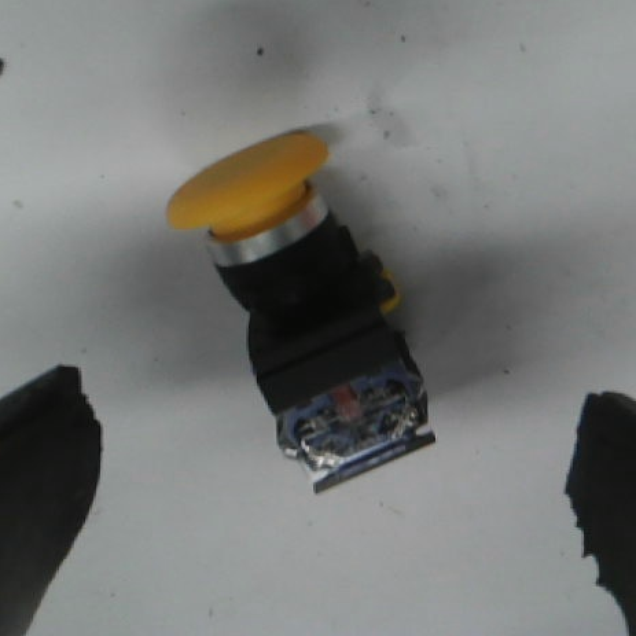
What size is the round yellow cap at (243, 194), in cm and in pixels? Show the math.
Real size ~ 3.5 cm
Edge pixels: (178, 227), (327, 153)
Size in the image = sqrt((327 - 178)**2 + (227 - 153)**2) = 166 px
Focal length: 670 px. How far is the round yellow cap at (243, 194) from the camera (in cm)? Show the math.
Depth = focal length * real size / size in the image = 670 * 3.5 / 166 = 14.1 cm
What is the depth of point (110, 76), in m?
0.155
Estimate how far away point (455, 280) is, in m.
0.176
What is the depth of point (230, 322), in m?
0.174
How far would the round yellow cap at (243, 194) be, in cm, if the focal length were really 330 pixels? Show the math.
Depth = focal length * real size / size in the image = 330 * 3.5 / 166 = 7.0 cm
